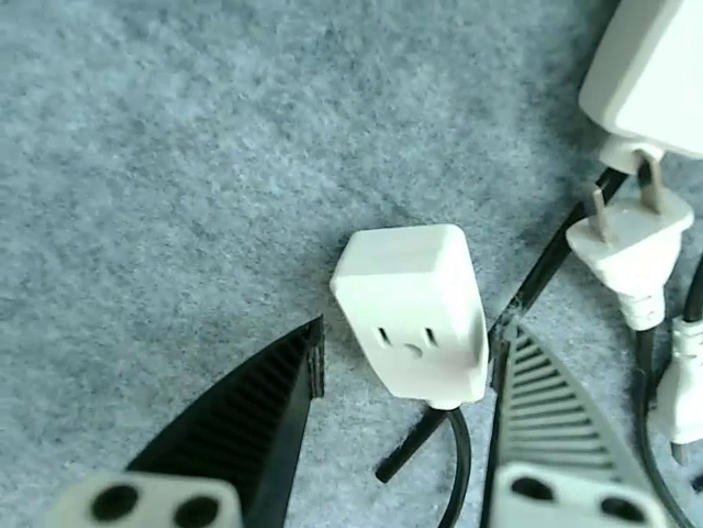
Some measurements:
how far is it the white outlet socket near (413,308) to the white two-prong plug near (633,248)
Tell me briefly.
About 1.9 inches.

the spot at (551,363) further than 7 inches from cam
no

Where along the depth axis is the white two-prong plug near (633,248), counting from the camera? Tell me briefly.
Looks like 4.2 inches.

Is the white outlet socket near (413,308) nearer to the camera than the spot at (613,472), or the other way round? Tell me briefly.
Looks like the spot at (613,472).

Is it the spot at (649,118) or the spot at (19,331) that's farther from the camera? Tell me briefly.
Probably the spot at (19,331).

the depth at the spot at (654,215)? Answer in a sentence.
I'd estimate 4.3 inches.

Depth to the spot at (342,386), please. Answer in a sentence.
That's 6.3 inches.

